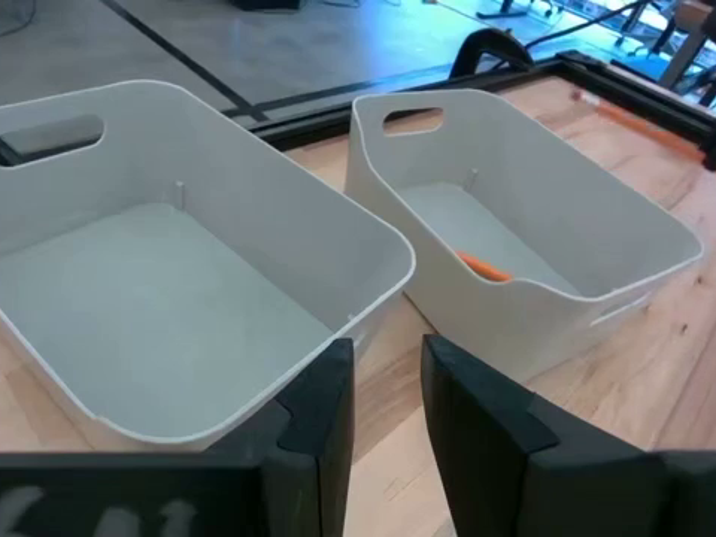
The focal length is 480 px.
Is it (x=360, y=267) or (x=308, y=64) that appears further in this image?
(x=308, y=64)

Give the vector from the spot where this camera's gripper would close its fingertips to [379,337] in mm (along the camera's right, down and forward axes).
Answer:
(6, 20, 169)

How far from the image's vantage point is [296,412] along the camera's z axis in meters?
0.069

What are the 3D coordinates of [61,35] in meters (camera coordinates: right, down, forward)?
(-1.408, -1.110, 2.237)

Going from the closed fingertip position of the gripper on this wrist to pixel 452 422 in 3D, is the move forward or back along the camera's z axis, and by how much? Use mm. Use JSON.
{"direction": "back", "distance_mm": 26}

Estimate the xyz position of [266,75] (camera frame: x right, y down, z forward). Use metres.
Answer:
(-0.461, -0.966, 2.408)

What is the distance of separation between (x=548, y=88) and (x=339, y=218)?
559mm

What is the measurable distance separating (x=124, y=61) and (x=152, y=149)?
230.4cm

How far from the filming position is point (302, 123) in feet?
1.345

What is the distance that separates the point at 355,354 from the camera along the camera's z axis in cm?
22.8

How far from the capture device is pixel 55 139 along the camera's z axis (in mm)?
255

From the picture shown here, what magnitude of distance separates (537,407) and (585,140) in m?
0.566

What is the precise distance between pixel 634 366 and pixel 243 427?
312mm

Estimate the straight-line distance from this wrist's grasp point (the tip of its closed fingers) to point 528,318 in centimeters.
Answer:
14.3

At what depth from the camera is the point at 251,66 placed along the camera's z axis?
244.3 centimetres

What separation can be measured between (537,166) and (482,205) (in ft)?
0.193

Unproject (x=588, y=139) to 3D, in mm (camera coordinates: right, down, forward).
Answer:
(265, -149, 566)

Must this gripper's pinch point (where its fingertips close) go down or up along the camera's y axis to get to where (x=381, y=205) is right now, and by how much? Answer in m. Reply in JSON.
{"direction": "up", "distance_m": 0.059}

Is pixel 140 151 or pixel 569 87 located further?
pixel 569 87

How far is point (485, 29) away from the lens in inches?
25.50

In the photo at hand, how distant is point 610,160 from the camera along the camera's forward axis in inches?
21.14

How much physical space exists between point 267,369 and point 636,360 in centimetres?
23.4

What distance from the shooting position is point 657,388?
29.9 centimetres

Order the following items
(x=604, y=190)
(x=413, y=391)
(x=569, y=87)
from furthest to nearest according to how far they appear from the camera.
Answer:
(x=569, y=87) > (x=604, y=190) > (x=413, y=391)

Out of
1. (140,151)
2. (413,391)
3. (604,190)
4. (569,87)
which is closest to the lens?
(413,391)

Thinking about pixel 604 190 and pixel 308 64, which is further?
pixel 308 64

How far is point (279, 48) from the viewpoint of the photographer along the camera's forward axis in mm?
2691
